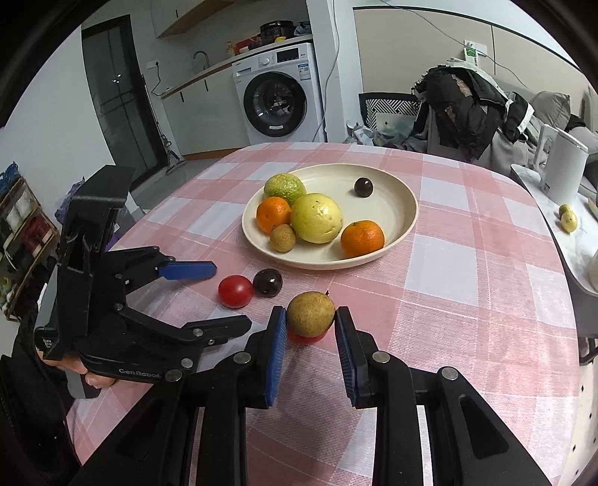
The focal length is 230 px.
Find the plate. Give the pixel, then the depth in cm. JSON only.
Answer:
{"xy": [400, 209], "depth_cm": 23.1}

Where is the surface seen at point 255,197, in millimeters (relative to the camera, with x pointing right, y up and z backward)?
(-65, 72, -262)

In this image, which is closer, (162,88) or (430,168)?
(430,168)

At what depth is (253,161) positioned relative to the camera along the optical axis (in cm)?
42.0

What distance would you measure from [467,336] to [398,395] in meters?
0.116

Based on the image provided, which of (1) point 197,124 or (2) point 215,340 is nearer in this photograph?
(2) point 215,340

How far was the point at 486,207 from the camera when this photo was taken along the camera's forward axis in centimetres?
22.5

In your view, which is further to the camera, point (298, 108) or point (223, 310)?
point (298, 108)

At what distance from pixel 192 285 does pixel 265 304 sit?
0.289 ft

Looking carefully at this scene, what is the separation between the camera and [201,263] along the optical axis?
204mm

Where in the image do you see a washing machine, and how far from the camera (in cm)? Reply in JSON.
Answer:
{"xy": [279, 94], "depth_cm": 137.3}

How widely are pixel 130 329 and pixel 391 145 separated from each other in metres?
1.843

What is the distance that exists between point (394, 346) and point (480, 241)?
0.151 metres

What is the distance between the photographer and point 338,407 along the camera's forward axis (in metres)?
0.117

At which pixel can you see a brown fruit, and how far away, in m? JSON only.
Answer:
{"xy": [310, 313], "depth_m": 0.121}

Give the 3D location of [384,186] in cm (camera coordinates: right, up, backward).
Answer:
(9.0, 8.7, -25.8)

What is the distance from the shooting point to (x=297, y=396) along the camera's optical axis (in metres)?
0.125

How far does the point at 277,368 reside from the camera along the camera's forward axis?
0.085 metres

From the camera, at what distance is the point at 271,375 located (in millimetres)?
73

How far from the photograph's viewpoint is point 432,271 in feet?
0.575
